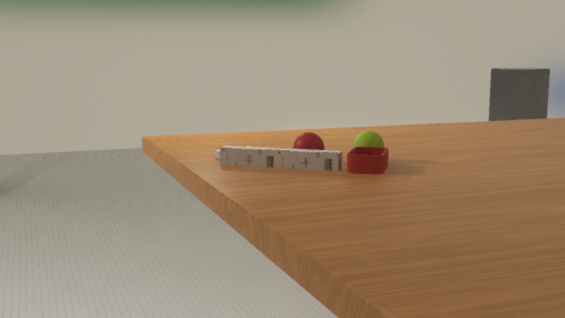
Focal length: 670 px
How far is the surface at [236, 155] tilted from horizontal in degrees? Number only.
90
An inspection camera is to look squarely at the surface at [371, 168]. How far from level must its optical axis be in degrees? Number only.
0
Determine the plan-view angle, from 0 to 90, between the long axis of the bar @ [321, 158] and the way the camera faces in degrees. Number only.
73
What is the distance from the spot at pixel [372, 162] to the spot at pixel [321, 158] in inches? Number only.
2.7
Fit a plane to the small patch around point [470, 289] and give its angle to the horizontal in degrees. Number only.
0
